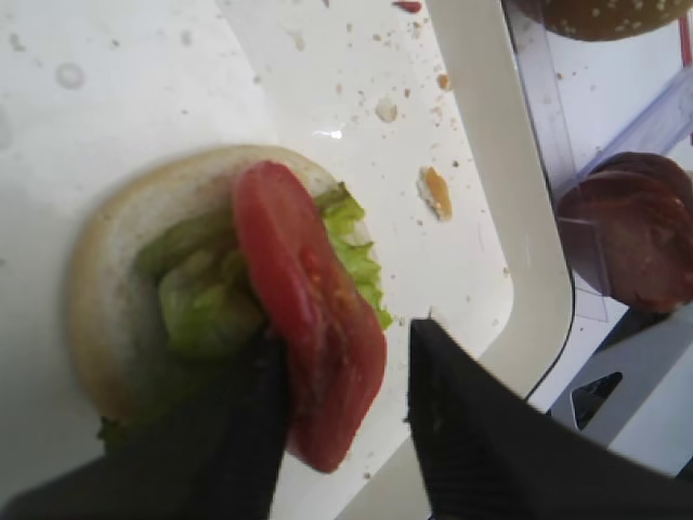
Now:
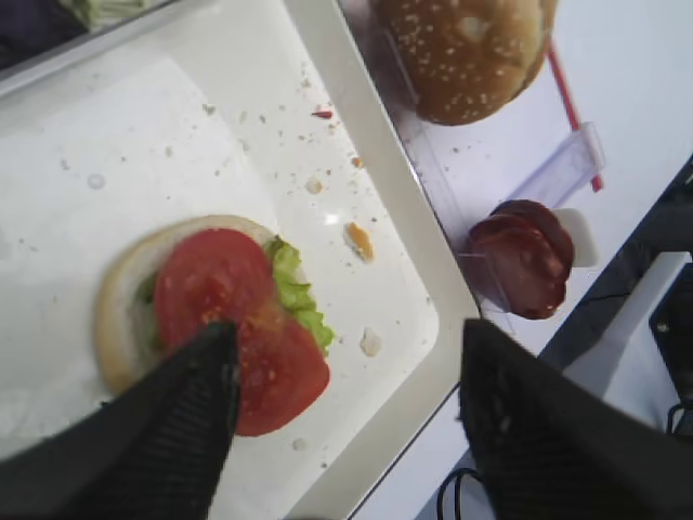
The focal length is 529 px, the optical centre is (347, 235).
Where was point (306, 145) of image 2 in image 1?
[382, 50]
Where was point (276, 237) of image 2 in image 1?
[340, 186]
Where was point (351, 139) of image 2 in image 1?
[440, 46]
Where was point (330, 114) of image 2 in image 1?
[418, 6]
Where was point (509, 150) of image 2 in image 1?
[617, 82]
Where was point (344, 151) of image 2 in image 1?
[430, 63]
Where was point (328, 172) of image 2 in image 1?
[406, 93]
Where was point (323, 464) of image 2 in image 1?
[366, 474]
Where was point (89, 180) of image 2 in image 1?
[59, 73]
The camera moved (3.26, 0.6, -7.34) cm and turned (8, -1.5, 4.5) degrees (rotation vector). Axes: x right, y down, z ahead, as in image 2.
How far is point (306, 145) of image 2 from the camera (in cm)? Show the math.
In image 1: (382, 50)
Lens distortion: small
With the camera's turn undone = (382, 50) rotated by (-8, 1.5, -4.5) degrees = (383, 127)
Disparity in x = 383 − 306 = 77 px
Pixels from centre = 383 − 347 = 36 px
Depth = (focal length × move right − pixels from centre × move ahead) ÷ disparity = (529 × 3.26 − 36 × (-7.34)) ÷ 77 = (1724.54 − (-264.24)) ÷ 77 = 1988.78 ÷ 77 = 25.8 cm
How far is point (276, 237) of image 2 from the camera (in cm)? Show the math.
In image 1: (340, 186)
Lens distortion: small
With the camera's turn undone = (340, 186) rotated by (-8, 1.5, -4.5) degrees = (353, 260)
Disparity in x = 353 − 276 = 77 px
Pixels from centre = 353 − 347 = 6 px
Depth = (focal length × move right − pixels from centre × move ahead) ÷ disparity = (529 × 3.26 − 6 × (-7.34)) ÷ 77 = (1724.54 − (-44.04)) ÷ 77 = 1768.58 ÷ 77 = 23.0 cm
